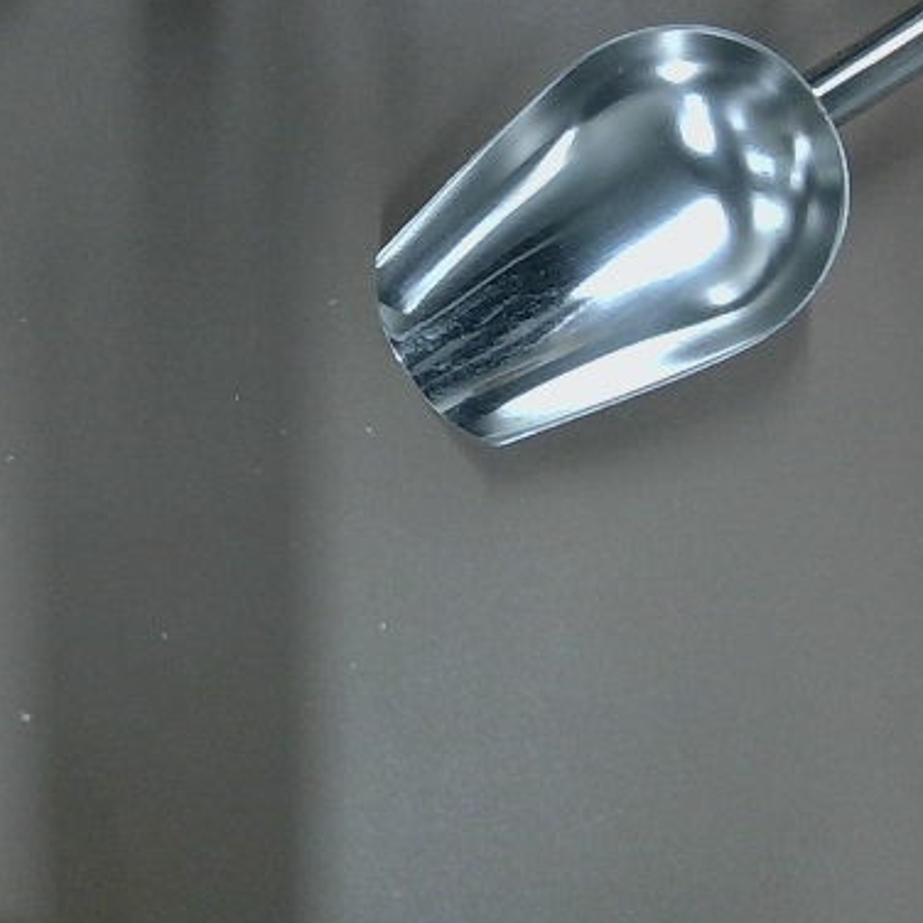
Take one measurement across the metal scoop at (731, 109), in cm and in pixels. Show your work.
Physical size ≈ 8.1 cm
Opposite edges: (665, 26), (839, 243)
Size in the image = sqrt((839 - 665)^2 + (243 - 26)^2) = 278 px
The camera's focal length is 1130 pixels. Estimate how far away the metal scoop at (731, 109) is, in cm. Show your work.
Depth = focal length * physical size / size in the image = 1130 * 8.1 / 278 = 32.9 cm
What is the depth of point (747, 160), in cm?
33.6
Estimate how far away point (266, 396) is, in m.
0.364
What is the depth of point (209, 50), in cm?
36.4
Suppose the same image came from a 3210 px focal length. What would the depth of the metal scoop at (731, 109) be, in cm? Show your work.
Depth = focal length * physical size / size in the image = 3210 * 8.1 / 278 = 93.5 cm
